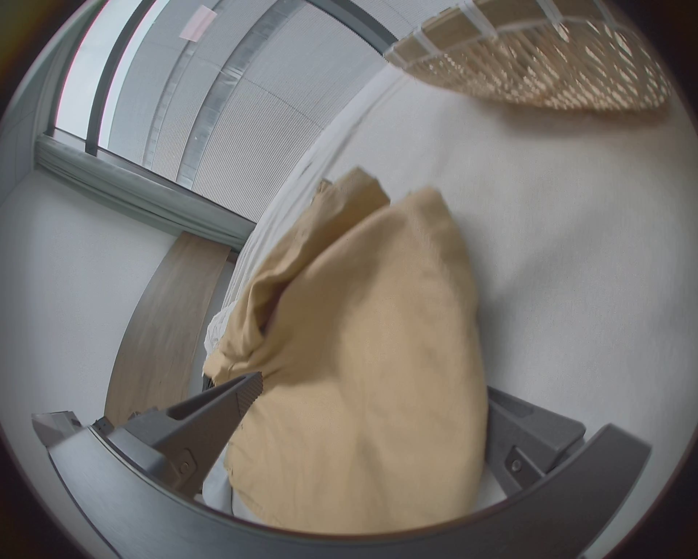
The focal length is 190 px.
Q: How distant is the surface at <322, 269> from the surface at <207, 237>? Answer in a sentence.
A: The straight-line distance between the surface at <207, 237> and the surface at <322, 269> is 144.2 cm.
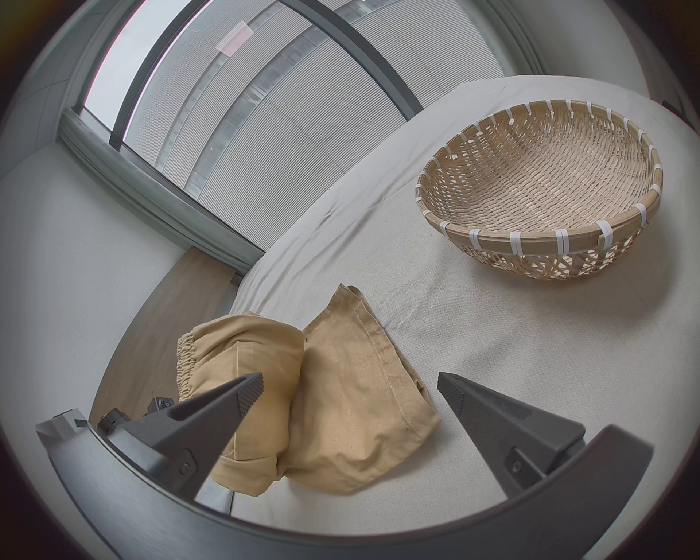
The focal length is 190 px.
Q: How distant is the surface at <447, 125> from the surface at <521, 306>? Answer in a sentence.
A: The straight-line distance between the surface at <521, 306> and the surface at <447, 125> is 60.2 cm.
